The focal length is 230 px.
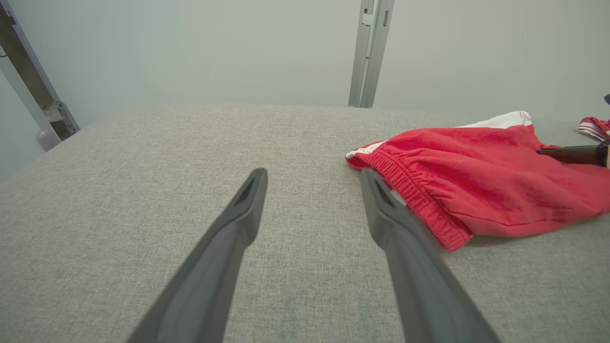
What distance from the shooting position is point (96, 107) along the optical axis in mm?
776

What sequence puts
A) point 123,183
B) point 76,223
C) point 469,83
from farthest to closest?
point 469,83
point 123,183
point 76,223

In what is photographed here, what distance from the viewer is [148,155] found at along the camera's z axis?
0.934ft

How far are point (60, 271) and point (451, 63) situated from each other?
0.847 m

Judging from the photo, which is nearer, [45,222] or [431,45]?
[45,222]

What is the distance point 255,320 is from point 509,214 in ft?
0.676

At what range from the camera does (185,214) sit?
213mm

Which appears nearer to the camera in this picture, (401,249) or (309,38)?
(401,249)

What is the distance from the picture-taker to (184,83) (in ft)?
2.337

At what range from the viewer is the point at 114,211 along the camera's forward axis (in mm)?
216

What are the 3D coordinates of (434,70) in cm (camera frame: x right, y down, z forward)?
(37.0, -26.7, 65.4)

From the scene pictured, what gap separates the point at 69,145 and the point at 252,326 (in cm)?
37.8

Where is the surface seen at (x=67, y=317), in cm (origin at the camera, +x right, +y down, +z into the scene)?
(-16.2, 10.6, 14.7)

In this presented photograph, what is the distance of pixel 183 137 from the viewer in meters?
0.317

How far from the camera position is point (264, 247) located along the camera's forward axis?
7.40 inches

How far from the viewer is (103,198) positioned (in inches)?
8.99

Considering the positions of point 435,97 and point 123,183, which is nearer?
point 123,183

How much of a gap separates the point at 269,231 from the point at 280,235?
0.44 inches

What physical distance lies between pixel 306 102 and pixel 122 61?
566mm

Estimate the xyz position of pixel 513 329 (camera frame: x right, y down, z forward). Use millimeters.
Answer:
(139, 111, 145)

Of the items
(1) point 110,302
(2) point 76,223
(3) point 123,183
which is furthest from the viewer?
(3) point 123,183

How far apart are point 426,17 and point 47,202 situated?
0.788 metres

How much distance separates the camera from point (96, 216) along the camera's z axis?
21.2 cm
